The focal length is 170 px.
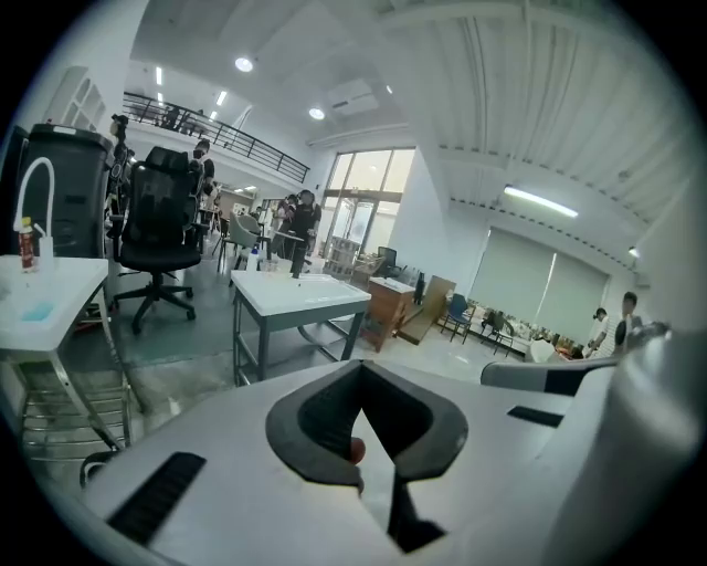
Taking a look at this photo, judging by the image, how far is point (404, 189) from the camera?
4.233m

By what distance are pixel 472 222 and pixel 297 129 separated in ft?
22.638

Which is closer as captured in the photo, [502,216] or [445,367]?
[445,367]

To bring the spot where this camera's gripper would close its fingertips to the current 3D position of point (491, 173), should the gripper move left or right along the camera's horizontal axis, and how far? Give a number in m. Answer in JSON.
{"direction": "right", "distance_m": 2.042}

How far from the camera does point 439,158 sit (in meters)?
1.927

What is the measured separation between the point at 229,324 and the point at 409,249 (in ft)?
13.284

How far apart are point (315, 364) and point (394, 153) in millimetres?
6304

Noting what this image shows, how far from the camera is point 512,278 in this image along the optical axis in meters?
2.969

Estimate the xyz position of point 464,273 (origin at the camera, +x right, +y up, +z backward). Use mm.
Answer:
(2479, 172, -3478)

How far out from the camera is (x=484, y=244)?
322.8 centimetres

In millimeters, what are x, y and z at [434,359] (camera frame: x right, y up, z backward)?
(997, -1018, -1924)

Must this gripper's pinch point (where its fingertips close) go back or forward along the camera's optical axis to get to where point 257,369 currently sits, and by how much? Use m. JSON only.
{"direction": "forward", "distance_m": 0.478}

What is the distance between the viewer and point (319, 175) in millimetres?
5946

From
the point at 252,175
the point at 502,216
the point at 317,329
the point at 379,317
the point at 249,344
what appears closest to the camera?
the point at 249,344

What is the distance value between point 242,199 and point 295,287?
242.41 inches

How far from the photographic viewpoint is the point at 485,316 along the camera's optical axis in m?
3.217

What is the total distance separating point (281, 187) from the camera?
563.5cm

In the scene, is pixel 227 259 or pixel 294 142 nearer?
pixel 227 259

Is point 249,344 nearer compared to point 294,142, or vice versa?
point 249,344

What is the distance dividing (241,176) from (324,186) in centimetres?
303.1

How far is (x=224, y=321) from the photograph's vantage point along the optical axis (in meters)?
1.009

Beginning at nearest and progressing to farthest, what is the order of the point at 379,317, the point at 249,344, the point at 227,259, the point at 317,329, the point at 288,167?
1. the point at 249,344
2. the point at 317,329
3. the point at 379,317
4. the point at 227,259
5. the point at 288,167

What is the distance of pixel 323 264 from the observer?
4.663 metres

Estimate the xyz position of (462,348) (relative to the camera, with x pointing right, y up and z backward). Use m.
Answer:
(1.769, -1.145, -2.433)

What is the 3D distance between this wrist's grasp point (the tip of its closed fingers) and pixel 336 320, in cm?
152.4

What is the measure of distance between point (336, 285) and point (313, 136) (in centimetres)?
757.0

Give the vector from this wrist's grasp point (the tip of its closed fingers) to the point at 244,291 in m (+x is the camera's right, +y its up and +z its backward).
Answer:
(-0.438, 0.014, -0.456)
